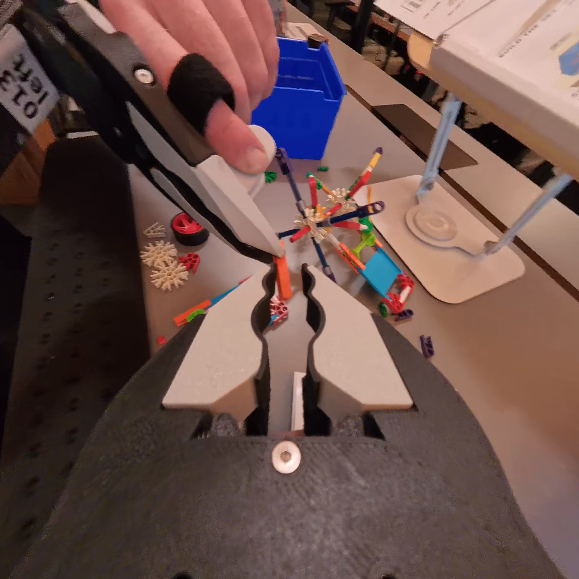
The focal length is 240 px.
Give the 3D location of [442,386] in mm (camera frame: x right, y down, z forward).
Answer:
(43, 27, 68)

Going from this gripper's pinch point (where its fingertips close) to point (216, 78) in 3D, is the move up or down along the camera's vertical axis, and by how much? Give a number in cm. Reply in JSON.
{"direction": "up", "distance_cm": 8.1}

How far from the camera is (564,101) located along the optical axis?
17.4 cm

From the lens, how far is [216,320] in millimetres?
90

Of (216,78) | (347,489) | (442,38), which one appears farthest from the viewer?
(442,38)

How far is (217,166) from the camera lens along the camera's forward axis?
11.9 centimetres

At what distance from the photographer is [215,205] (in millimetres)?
128

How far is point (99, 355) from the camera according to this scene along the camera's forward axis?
20.3cm

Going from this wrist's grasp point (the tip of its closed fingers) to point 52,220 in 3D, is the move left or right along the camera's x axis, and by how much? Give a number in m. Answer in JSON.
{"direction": "left", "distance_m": 0.266}

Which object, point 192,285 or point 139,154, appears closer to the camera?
point 139,154

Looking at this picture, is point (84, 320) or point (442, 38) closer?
point (84, 320)

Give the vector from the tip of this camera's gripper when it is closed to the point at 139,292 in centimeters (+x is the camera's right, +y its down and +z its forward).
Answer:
(-15.4, 1.8, 9.6)

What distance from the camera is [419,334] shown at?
26.8cm

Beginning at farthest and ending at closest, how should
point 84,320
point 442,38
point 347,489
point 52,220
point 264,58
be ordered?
point 52,220
point 442,38
point 84,320
point 264,58
point 347,489

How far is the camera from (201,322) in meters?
0.090

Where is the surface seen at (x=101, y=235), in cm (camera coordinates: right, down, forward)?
(-20.8, -6.0, 26.9)

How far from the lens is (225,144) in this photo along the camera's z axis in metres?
0.124

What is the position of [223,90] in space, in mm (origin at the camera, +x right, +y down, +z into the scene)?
(-31, -92, 113)

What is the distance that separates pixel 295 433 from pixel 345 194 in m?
0.250

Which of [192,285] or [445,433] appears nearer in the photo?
[445,433]

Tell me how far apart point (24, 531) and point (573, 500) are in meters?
0.400

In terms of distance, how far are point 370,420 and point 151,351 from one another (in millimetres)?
228

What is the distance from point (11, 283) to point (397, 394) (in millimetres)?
373

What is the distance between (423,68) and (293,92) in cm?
15.8

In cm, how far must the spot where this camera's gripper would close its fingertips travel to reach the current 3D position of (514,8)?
32.5

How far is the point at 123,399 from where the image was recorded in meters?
0.064

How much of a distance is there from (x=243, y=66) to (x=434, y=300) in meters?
0.290
